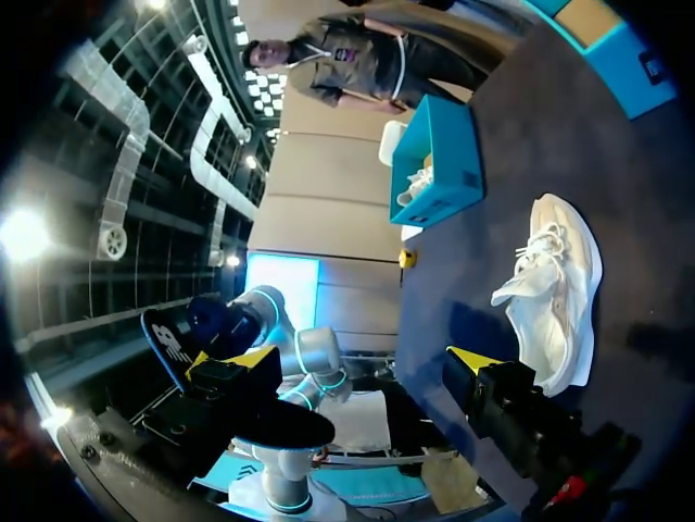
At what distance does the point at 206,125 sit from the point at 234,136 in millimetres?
1434

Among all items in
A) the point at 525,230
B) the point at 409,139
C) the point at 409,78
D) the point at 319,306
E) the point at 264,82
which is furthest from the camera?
the point at 264,82

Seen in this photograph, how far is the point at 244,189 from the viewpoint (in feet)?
19.589

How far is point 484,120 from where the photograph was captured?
1.442ft

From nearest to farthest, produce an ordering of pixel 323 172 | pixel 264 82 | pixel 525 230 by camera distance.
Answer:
pixel 525 230 < pixel 323 172 < pixel 264 82

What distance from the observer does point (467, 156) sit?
0.474 meters

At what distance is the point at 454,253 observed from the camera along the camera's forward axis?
611 millimetres

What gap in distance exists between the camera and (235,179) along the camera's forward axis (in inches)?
229.65

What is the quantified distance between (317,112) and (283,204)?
1171 millimetres

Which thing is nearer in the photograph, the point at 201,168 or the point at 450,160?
the point at 450,160

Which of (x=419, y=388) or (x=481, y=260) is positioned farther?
(x=419, y=388)

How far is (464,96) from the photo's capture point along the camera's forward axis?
144.3cm

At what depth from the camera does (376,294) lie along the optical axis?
2.192 meters

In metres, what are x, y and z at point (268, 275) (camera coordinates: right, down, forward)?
(-0.806, 0.070, 1.848)

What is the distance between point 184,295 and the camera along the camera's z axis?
470.9 centimetres

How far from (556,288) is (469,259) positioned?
0.356 metres

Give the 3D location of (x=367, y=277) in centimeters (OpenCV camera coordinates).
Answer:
(4.5, 9.8, 215.7)

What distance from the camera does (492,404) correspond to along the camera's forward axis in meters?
0.060

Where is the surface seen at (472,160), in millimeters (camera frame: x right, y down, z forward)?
(273, -265, 476)

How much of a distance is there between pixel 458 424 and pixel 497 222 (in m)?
0.501

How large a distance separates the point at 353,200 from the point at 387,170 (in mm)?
536

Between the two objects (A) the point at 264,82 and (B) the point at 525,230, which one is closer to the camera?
(B) the point at 525,230

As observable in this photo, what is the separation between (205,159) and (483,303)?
20.609 feet
